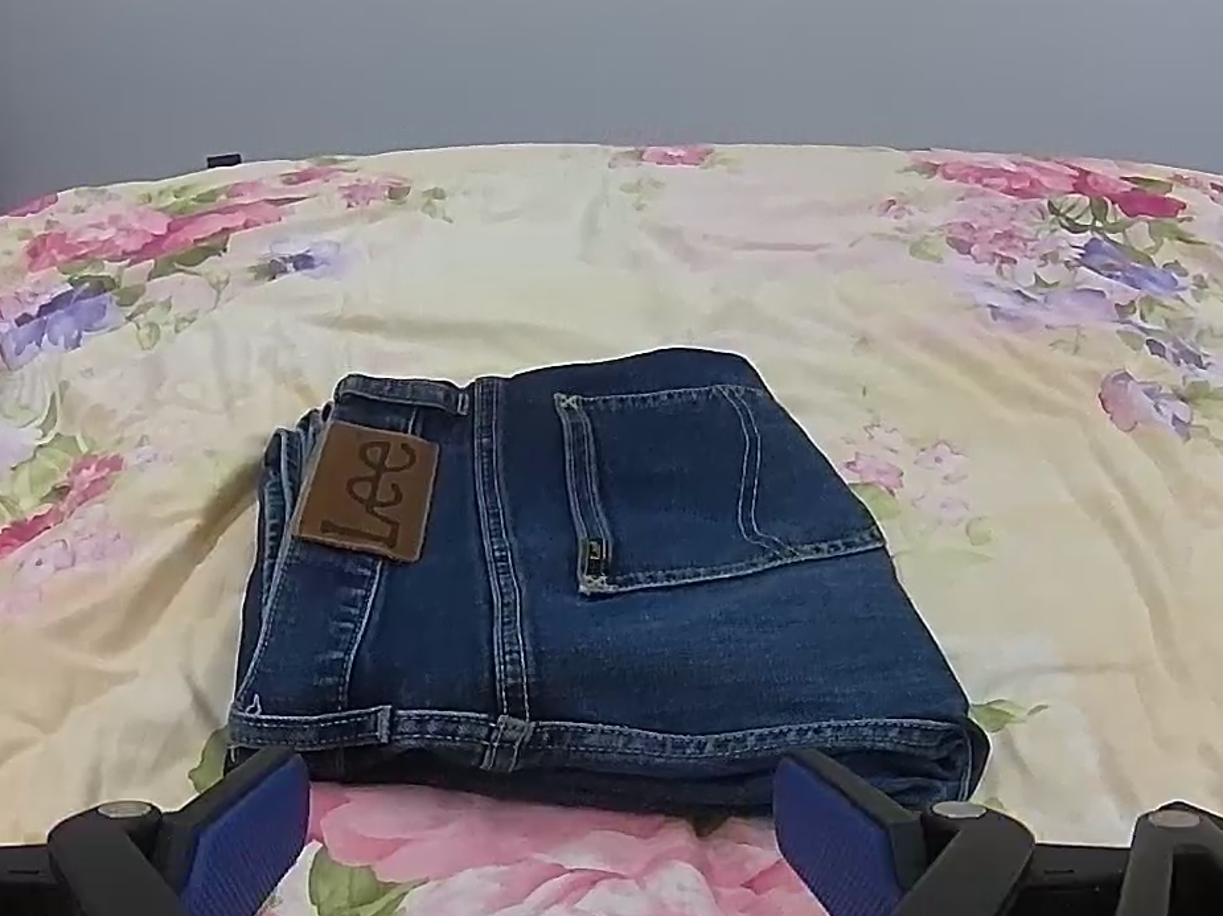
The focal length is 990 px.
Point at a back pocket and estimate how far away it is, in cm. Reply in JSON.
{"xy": [698, 484], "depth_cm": 43.1}
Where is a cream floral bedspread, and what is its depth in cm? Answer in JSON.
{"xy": [1219, 477], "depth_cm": 45.0}
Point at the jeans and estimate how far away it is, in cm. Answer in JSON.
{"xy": [647, 596], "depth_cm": 35.7}
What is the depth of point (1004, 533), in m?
0.435
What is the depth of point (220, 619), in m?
0.398
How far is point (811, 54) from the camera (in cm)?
176.1
